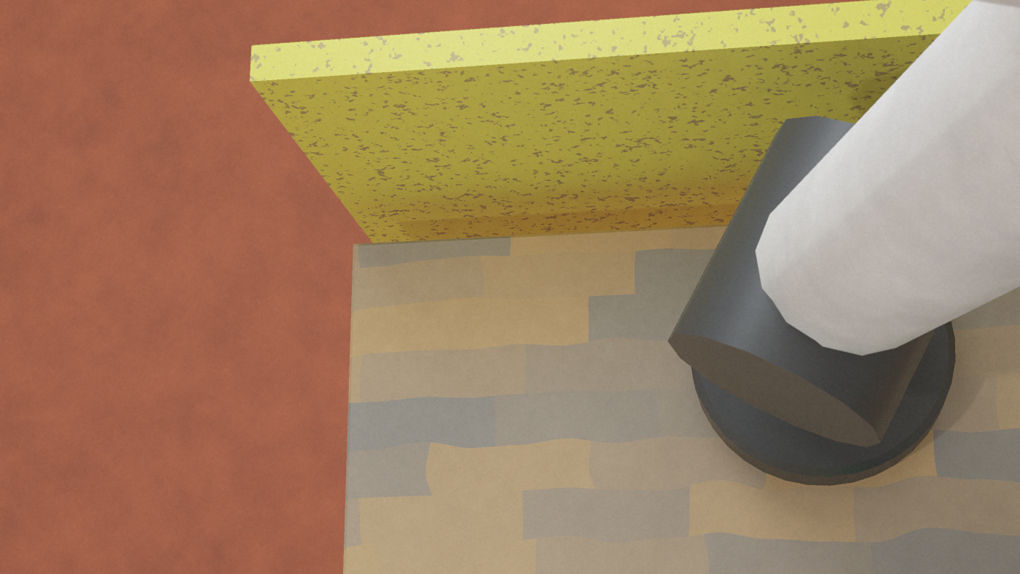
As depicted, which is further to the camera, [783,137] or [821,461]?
[821,461]

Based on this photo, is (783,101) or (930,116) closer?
(930,116)

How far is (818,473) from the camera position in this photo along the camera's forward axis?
848 millimetres

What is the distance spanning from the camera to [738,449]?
0.868 metres

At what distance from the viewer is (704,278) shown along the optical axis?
0.740 metres

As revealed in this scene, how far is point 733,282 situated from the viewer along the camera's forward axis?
0.718 m

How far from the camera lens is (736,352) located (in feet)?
2.331

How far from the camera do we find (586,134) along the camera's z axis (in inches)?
34.65

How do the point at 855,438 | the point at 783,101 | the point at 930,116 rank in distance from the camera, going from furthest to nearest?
the point at 783,101
the point at 855,438
the point at 930,116

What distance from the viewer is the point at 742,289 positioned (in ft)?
2.342

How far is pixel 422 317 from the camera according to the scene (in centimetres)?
94.3

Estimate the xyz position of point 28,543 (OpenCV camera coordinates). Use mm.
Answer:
(-517, 275, 1718)

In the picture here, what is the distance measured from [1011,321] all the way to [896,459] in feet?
0.352

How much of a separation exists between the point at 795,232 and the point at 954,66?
0.642ft

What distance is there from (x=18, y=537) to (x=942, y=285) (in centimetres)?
138.0

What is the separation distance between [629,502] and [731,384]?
141 mm

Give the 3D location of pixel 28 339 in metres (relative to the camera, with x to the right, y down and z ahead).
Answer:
(-0.537, 0.059, 1.788)

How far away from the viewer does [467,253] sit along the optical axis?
3.118ft

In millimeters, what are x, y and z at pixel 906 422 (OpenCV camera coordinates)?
(209, 71, 845)

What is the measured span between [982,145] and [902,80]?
0.081 meters

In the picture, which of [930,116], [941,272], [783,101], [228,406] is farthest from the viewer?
[228,406]

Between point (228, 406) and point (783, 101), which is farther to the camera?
point (228, 406)

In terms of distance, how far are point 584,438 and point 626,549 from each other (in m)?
0.067
